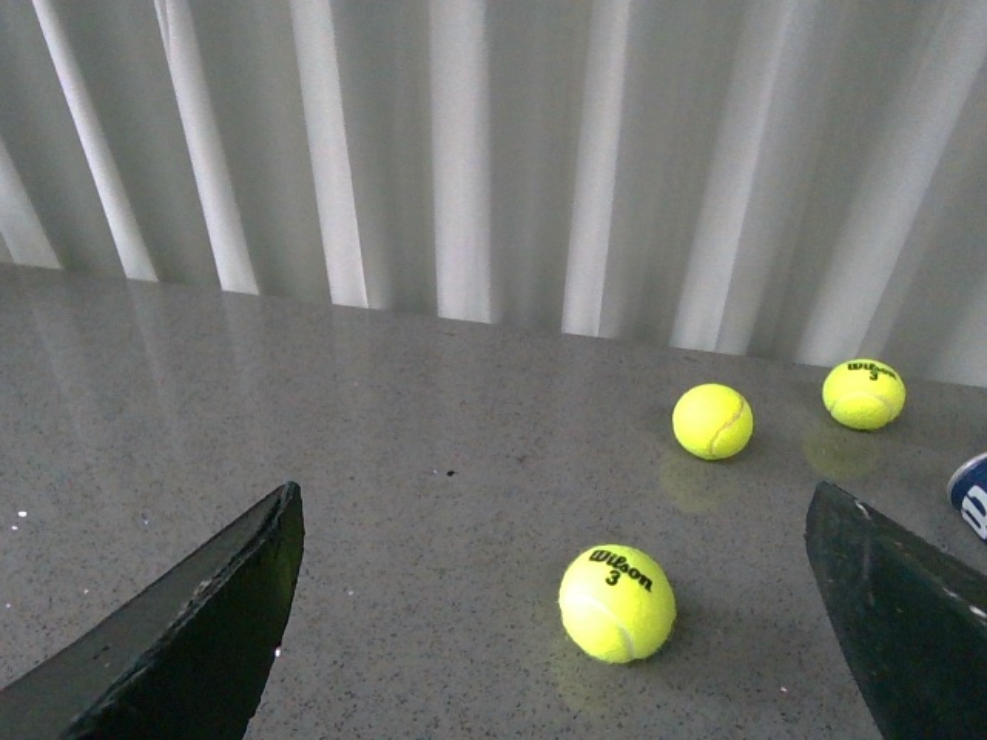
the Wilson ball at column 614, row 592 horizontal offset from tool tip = 0.06 metres to the right
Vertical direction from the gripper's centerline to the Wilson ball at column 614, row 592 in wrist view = down
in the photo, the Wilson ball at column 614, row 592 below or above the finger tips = below
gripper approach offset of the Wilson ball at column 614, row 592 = 0.17 metres
